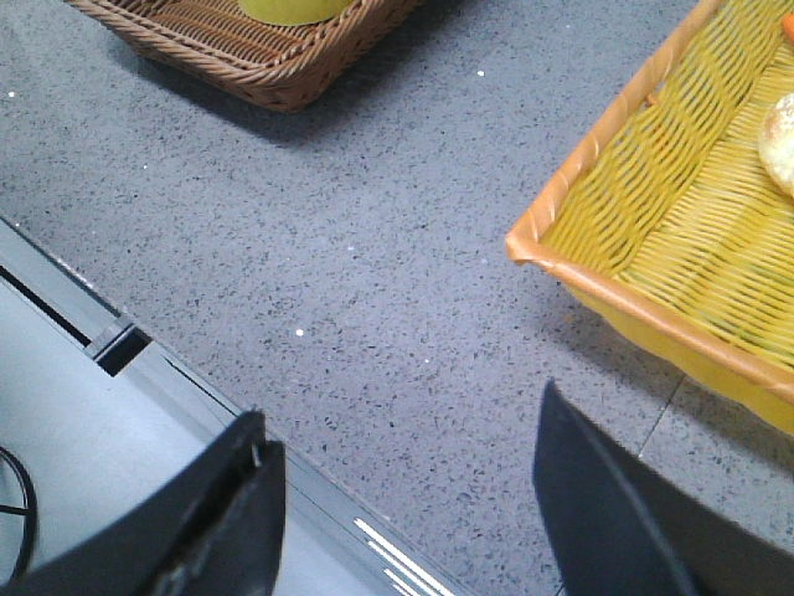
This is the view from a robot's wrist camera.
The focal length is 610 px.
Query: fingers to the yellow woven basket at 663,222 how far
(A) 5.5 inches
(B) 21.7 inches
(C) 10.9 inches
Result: (C) 10.9 inches
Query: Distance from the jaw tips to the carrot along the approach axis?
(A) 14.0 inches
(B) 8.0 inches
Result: (A) 14.0 inches
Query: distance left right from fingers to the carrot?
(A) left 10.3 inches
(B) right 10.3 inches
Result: (B) right 10.3 inches
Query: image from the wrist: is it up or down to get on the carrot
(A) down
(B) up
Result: (B) up
